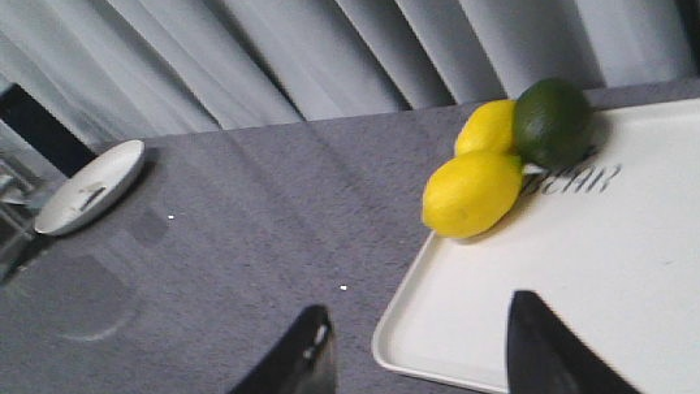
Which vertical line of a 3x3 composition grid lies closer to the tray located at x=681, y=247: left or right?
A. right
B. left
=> A.
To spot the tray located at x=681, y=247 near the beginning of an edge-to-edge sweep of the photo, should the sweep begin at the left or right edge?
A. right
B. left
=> A.
